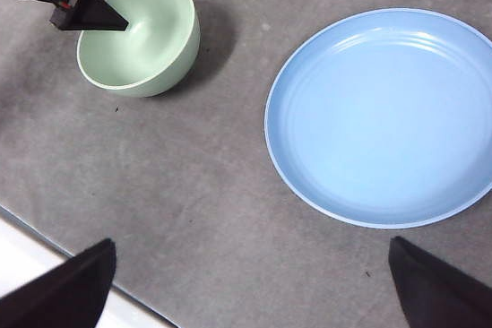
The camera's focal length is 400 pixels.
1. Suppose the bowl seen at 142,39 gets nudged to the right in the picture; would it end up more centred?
Yes.
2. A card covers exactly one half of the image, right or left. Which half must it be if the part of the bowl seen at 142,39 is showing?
Right.
